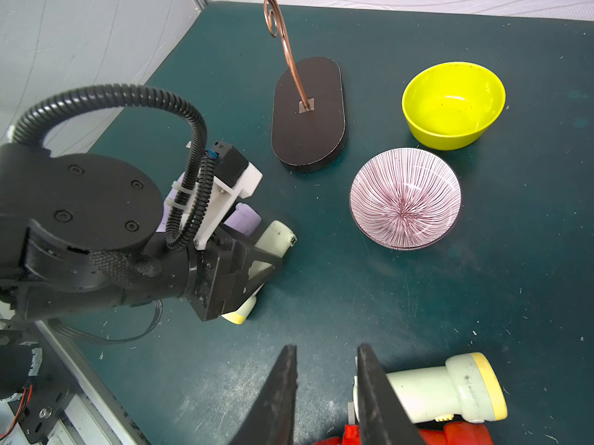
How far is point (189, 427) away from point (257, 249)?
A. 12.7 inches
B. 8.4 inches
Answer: B
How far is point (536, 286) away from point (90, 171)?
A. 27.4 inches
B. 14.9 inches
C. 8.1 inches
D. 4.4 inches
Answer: B
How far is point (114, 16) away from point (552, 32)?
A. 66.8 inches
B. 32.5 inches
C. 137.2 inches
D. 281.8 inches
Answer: B
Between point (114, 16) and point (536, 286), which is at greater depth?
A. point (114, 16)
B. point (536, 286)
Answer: A
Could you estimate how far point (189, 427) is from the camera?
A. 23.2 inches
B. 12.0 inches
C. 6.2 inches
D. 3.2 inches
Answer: B
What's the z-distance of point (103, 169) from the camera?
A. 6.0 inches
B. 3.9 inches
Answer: A
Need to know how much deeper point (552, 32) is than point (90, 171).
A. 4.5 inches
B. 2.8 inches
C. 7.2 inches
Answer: C
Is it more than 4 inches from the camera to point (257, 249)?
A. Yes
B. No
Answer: A
